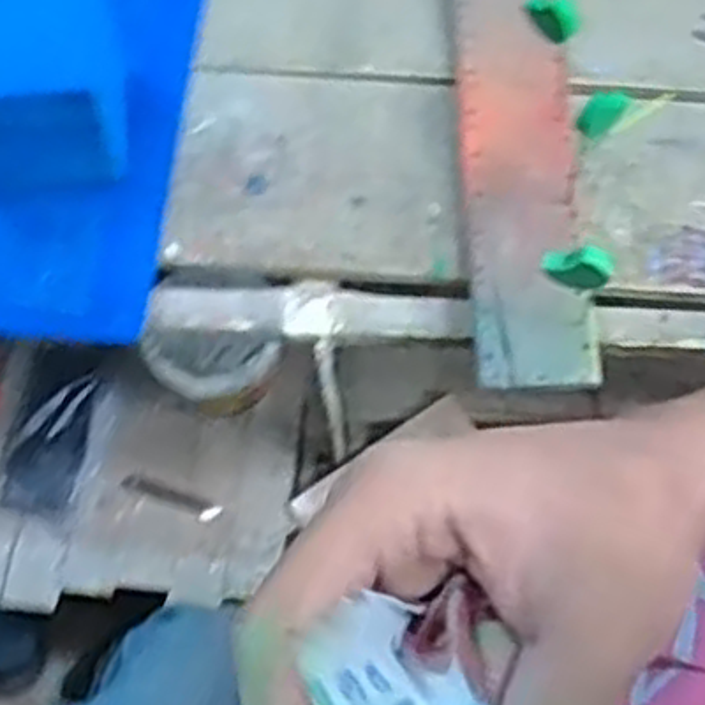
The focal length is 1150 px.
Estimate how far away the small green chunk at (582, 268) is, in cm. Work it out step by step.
Endpoints: (541, 268), (613, 268)
Real span ~ 4.6 cm
Span in the image = 613 - 541 = 72 px
Depth = focal length * real span / span in the image = 1150 * 4.6 / 72 = 73.5 cm
